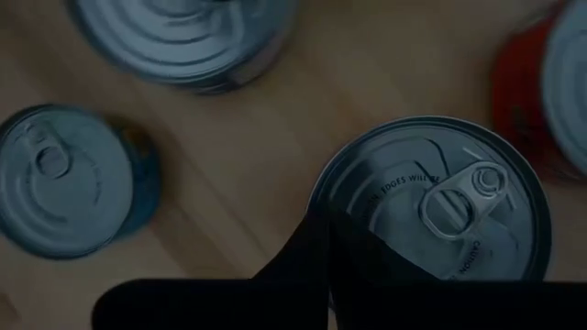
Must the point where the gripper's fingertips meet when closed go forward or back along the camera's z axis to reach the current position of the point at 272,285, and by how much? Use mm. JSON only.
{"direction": "back", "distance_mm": 75}

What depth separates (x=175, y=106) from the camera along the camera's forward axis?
18.4cm

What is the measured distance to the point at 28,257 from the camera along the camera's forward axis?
19.5 centimetres

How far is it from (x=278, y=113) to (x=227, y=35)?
0.077m

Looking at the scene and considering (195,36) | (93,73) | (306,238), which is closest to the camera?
(306,238)

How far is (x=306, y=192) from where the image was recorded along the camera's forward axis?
0.183 metres

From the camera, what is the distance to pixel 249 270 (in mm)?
188

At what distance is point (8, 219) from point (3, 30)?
0.121 m

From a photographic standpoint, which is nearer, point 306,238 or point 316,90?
point 306,238

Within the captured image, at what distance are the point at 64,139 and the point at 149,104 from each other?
0.049 m

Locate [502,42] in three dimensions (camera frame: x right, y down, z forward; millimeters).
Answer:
(120, -72, 171)

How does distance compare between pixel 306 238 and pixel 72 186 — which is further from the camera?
pixel 72 186

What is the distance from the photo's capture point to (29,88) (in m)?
0.188

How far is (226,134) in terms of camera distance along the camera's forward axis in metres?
0.183

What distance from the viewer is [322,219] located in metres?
0.090

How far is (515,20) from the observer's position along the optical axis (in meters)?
0.169

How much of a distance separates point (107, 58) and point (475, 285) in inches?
5.17

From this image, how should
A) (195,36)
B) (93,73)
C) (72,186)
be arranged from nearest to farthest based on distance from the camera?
(195,36) → (72,186) → (93,73)

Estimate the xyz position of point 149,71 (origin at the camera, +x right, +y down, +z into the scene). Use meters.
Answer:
(-0.053, -0.035, 0.108)

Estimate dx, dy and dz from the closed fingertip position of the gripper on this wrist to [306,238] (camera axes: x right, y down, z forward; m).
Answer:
(-0.008, 0.000, -0.034)

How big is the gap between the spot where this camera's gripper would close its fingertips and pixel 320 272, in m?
0.050

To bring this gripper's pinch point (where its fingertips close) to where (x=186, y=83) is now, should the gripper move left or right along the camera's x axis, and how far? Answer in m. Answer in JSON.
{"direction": "left", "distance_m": 0.051}

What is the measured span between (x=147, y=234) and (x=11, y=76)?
133mm

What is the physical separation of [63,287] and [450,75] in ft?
0.920

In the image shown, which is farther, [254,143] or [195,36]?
[254,143]

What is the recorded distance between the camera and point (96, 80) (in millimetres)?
186

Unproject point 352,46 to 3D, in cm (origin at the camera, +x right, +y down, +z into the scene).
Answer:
(3.4, -7.2, 17.6)
